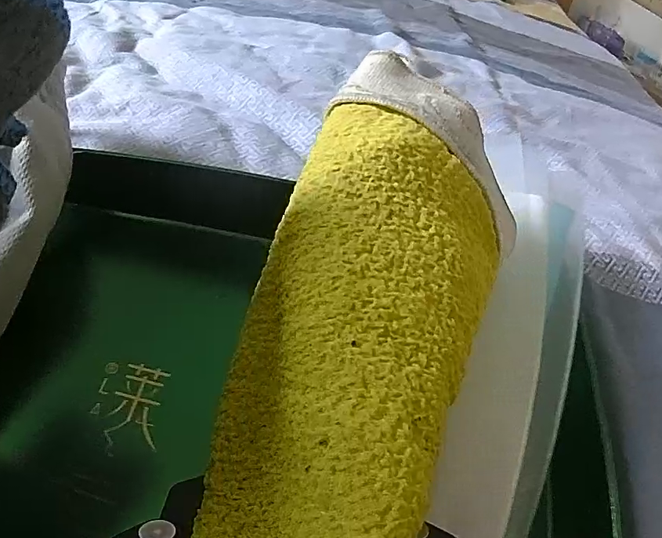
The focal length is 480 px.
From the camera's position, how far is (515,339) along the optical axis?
12.6cm

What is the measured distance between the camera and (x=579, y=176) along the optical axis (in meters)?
0.315

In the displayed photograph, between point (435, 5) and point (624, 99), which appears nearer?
point (624, 99)

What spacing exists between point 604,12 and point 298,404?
5.624ft

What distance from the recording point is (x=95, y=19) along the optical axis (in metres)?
0.382

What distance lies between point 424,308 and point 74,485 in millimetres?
109

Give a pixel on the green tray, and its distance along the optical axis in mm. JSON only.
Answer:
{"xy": [131, 297], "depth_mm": 166}

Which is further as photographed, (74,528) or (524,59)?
(524,59)

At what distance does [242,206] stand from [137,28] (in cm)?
29.4

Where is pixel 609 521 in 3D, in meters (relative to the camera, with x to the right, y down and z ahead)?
(0.083, 0.069, 0.109)

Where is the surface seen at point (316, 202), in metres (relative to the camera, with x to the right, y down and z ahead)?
(-0.003, -0.013, 0.097)

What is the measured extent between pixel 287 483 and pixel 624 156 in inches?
16.89

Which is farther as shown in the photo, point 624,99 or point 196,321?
point 624,99

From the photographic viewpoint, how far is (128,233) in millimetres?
188

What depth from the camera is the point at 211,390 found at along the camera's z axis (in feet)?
0.485

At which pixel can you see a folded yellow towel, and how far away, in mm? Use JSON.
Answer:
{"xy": [350, 344], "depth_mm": 78}

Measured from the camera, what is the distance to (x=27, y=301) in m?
0.155

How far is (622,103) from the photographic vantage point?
505 millimetres

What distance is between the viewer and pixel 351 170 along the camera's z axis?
0.328 ft
